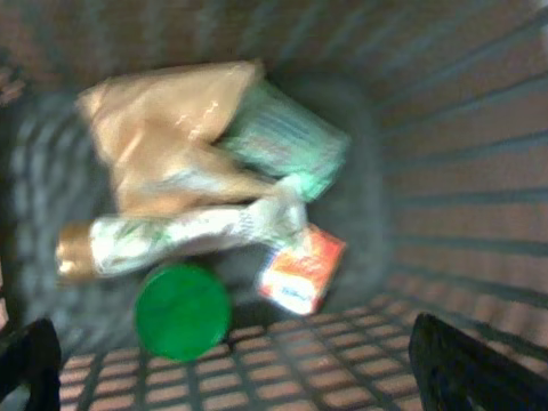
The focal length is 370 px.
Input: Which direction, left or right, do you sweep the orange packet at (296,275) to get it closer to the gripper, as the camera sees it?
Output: Left
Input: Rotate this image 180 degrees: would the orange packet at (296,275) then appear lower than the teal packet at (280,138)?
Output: No
